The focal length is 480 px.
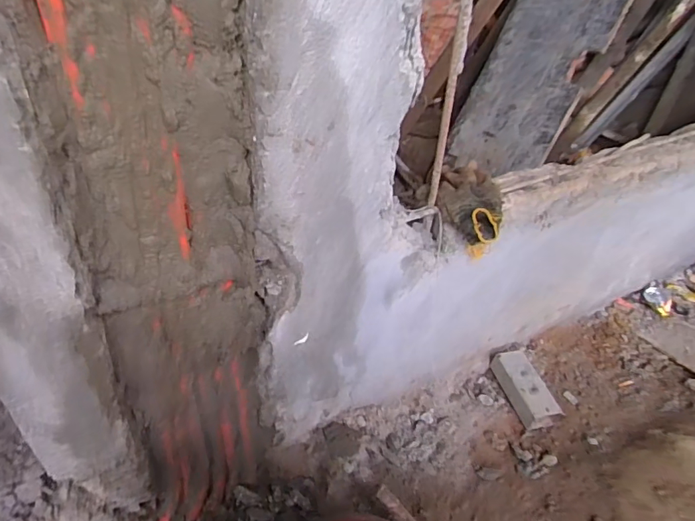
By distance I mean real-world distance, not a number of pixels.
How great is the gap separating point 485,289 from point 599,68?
1.094 meters

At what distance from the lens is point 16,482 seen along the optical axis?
0.808 m

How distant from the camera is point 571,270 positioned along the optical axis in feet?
3.680

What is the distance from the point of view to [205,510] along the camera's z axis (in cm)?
92.5

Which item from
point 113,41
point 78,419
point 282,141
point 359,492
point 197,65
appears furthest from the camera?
point 359,492

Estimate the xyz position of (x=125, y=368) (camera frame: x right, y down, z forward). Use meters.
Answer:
(-0.302, 0.148, 0.659)

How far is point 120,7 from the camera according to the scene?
1.374ft

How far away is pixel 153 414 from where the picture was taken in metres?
0.740

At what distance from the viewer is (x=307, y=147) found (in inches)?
22.34

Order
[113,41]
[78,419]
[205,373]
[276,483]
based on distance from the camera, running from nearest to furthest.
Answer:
1. [113,41]
2. [78,419]
3. [205,373]
4. [276,483]

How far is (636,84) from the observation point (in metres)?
1.544

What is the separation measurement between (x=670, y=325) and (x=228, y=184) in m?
1.257

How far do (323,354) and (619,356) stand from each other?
81.5 cm

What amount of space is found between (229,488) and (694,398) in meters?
1.014

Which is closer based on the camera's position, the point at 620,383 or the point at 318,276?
the point at 318,276

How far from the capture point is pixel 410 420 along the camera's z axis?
1029 millimetres

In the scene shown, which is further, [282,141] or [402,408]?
[402,408]

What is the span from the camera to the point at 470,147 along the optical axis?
1.605 m

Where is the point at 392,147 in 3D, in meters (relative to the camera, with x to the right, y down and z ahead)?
(0.060, -0.150, 0.641)

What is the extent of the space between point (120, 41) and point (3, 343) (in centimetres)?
34.4

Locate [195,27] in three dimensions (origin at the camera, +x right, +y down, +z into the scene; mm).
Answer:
(-143, -221, 457)

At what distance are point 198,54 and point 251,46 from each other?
0.053m

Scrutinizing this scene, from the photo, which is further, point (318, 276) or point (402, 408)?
point (402, 408)
